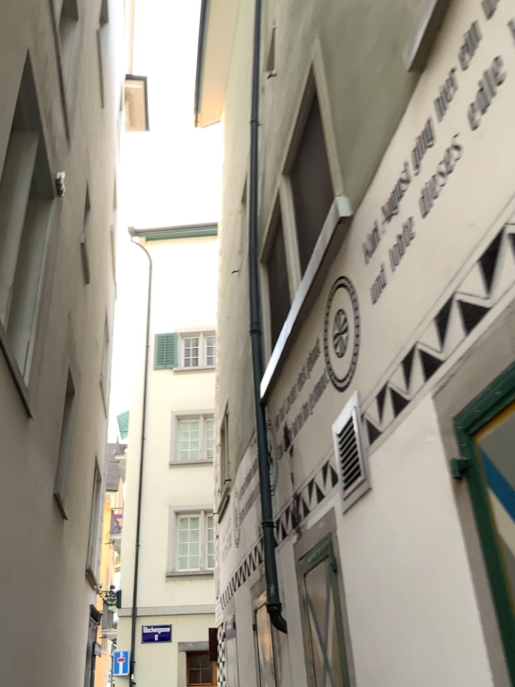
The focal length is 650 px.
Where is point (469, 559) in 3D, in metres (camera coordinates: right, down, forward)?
(0.75, 0.76, 2.31)

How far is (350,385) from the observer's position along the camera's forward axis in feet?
12.5

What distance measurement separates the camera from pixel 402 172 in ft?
10.1

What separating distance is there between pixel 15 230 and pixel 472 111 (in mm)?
3422

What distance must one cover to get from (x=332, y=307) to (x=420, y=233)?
1.36 meters

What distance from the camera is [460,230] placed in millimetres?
2449

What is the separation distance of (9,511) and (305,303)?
2546 mm

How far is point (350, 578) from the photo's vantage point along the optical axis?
3.72 m

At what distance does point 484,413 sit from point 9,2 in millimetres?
3493

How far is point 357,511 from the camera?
366cm

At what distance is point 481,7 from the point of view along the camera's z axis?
2.34 m

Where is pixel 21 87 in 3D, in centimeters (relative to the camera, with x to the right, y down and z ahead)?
(-156, -169, 432)

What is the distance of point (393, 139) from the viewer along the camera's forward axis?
3.14 metres

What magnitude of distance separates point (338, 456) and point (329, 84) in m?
2.26

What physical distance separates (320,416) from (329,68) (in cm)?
221

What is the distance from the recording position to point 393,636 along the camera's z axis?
3.04m

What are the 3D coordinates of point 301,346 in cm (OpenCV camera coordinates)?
(34, 2, 494)

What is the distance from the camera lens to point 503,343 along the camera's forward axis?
84.2 inches
